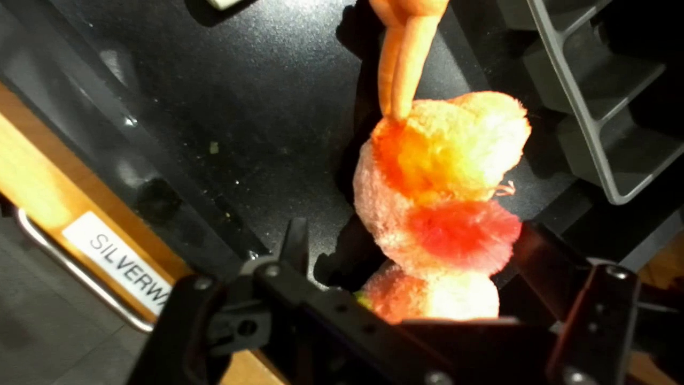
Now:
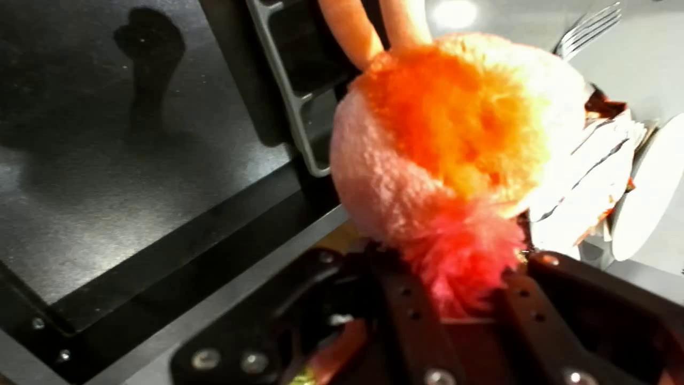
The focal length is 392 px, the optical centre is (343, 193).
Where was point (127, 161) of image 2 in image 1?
hidden
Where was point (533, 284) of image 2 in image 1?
on the gripper
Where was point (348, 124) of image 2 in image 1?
moved
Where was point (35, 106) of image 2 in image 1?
hidden
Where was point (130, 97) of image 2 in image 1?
hidden
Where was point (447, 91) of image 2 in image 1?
moved
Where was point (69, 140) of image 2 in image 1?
hidden
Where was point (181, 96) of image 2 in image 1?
hidden
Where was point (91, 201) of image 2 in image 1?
hidden
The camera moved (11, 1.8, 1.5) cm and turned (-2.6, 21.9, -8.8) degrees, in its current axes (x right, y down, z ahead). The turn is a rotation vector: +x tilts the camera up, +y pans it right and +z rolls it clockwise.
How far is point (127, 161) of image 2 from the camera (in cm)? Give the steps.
Same point in image 1: hidden, so can't triangulate
Depth: about 28.1 cm
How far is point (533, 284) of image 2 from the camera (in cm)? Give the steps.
Same point in image 1: it moves with the camera, so can't triangulate
Depth: about 10.2 cm
